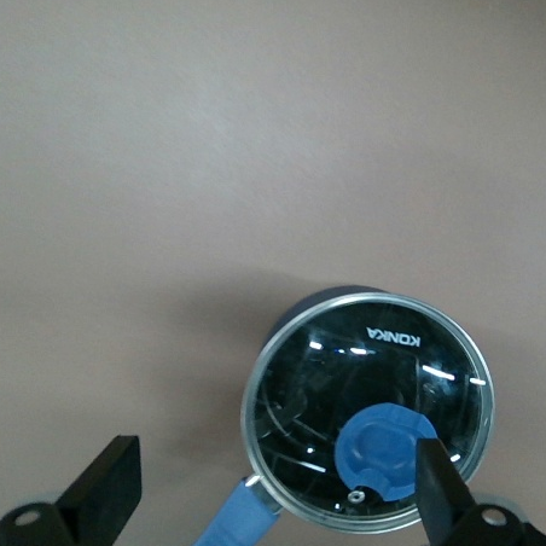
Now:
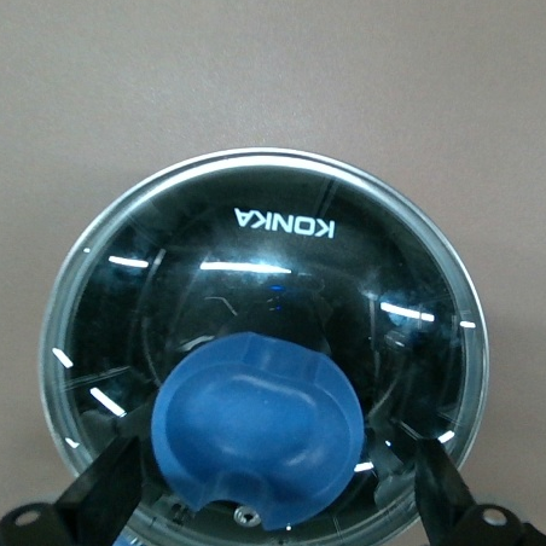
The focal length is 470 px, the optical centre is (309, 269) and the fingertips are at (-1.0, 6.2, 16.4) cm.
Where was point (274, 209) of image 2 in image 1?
[388, 329]
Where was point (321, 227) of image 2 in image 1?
[413, 340]
